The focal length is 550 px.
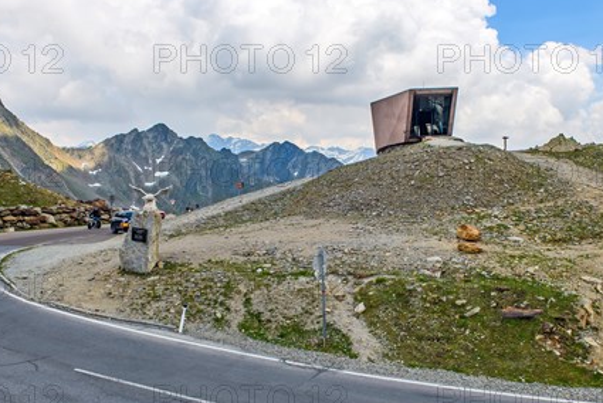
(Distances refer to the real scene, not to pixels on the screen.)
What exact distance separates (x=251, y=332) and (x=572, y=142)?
49.6 m

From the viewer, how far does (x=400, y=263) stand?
830 inches

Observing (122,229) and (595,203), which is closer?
(595,203)

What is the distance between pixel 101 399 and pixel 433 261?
537 inches

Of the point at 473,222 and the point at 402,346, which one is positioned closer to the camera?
the point at 402,346

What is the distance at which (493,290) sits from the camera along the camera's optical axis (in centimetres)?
1776

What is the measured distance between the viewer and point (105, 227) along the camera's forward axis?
159 ft

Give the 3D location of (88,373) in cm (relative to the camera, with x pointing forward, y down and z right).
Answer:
(1237, 394, -487)

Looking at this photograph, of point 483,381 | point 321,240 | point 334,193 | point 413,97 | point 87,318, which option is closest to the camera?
point 483,381

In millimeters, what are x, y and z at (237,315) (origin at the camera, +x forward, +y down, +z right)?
(17481, 3669, -2051)

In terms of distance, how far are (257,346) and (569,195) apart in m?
24.0

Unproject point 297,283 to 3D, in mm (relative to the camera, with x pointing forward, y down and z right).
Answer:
(19372, 2897, -153)

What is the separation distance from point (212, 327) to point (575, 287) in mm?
11957

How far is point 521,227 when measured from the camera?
89.1 ft

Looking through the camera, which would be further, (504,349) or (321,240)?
(321,240)

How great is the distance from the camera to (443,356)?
588 inches

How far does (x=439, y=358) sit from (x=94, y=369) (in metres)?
8.87

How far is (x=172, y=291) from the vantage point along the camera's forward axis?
1924 cm

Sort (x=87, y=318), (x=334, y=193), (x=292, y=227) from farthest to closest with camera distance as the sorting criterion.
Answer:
1. (x=334, y=193)
2. (x=292, y=227)
3. (x=87, y=318)

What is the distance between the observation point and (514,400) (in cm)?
1224

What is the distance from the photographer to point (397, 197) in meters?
33.5

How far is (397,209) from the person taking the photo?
32003 millimetres

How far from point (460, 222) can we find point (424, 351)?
14.8m
